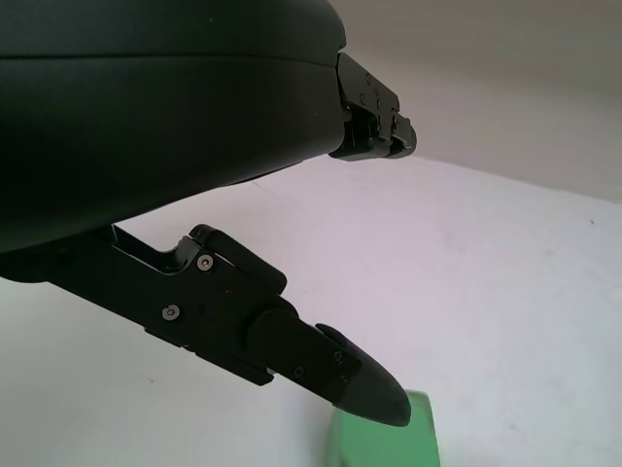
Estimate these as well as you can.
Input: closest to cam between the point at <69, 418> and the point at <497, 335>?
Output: point at <69, 418>
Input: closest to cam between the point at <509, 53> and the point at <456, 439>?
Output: point at <456, 439>
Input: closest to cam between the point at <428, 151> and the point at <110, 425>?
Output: point at <110, 425>
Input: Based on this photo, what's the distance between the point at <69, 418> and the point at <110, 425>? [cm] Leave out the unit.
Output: 2.3
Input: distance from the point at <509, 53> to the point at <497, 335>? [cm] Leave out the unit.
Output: 31.7
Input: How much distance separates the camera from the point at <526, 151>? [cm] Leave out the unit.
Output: 48.7
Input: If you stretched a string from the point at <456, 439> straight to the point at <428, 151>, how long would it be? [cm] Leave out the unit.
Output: 38.0
